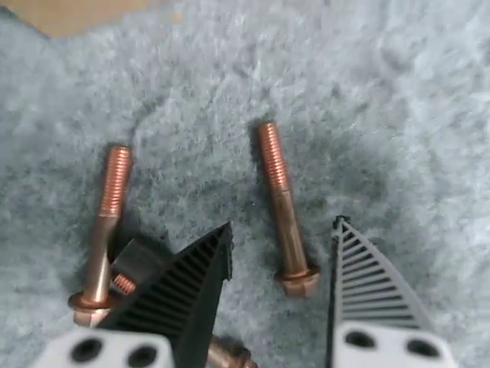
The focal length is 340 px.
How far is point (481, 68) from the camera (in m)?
0.16
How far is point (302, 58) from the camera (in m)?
0.15
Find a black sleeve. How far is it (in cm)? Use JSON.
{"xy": [138, 261], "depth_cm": 13.7}
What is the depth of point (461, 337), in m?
0.16
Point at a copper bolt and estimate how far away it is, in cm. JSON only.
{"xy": [285, 211], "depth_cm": 14.5}
